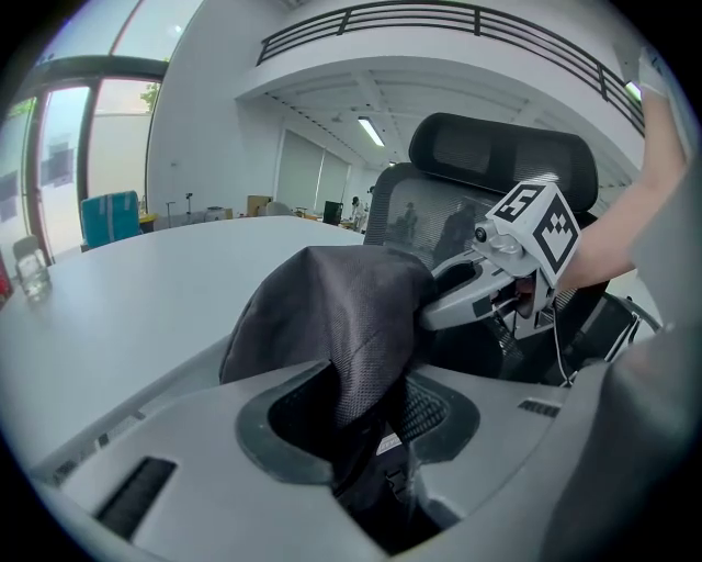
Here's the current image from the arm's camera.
How far is pixel (255, 172) from pixel (275, 145) in metres? Return JSON. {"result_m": 0.70}
How far is pixel (308, 161) from pixel (477, 202) in metres? Return JSON. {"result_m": 4.30}
How far is pixel (337, 146) from pixel (263, 172) in metres? Return JSON. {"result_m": 2.49}
Would you say pixel (265, 177) or pixel (308, 161) is farther from the camera? Return JSON. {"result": "pixel (308, 161)"}
